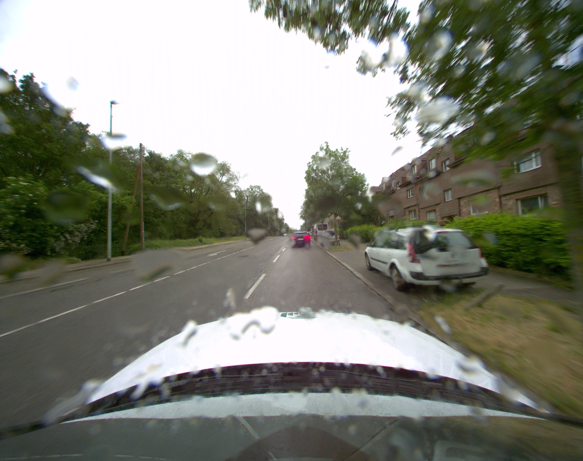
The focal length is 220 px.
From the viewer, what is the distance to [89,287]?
628 cm

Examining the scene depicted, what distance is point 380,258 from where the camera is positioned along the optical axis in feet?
21.1

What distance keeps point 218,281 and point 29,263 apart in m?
11.7

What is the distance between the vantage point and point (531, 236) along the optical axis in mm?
5586

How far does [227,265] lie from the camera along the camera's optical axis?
32.1 feet

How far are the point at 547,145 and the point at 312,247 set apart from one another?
694 inches

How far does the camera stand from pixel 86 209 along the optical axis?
14143 mm

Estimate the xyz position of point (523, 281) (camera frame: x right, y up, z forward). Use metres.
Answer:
(5.43, -1.24, 5.20)

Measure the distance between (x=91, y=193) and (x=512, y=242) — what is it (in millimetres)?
21050

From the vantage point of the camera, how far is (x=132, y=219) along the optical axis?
17.4 m

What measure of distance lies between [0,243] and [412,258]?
17241mm

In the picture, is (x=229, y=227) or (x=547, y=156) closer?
(x=547, y=156)

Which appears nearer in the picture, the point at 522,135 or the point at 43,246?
the point at 522,135

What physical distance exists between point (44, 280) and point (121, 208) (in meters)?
8.28

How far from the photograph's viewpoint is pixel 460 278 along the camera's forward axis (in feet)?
14.6

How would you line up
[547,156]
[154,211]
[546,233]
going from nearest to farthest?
[547,156] → [546,233] → [154,211]

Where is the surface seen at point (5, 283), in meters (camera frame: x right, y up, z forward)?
(-10.69, -1.97, 8.03)

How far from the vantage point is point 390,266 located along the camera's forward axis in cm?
576

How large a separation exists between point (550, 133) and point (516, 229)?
15.1ft

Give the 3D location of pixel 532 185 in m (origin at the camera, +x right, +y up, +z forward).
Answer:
(13.84, 2.54, 12.74)

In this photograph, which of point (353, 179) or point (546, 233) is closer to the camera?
point (546, 233)

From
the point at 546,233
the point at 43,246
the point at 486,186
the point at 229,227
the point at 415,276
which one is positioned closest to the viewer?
the point at 415,276

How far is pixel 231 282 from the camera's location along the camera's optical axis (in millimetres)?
6586
